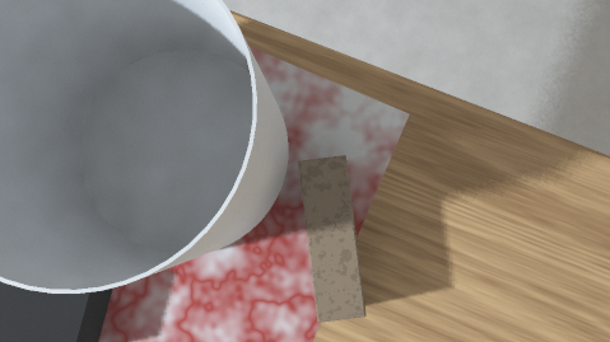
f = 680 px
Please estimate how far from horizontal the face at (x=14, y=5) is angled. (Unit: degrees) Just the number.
88
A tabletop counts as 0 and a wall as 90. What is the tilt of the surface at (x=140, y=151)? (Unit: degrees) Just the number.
0
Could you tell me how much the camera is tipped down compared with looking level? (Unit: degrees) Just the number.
84
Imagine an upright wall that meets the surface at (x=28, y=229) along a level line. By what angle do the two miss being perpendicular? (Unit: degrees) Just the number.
88
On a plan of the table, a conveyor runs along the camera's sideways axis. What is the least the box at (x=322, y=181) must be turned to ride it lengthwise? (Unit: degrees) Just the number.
83
